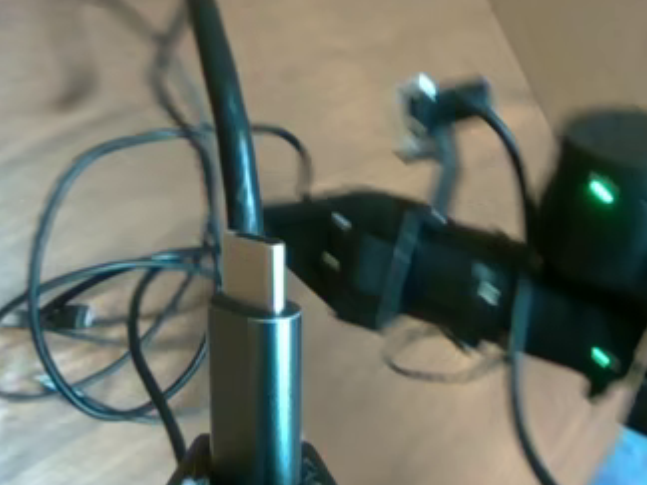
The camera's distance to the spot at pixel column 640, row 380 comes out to 312 mm.
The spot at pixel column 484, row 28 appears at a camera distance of 869 mm.
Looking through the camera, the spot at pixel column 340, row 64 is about 668 mm away.
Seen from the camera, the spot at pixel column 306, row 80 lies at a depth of 628 mm.
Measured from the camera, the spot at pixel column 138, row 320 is 453 mm away.
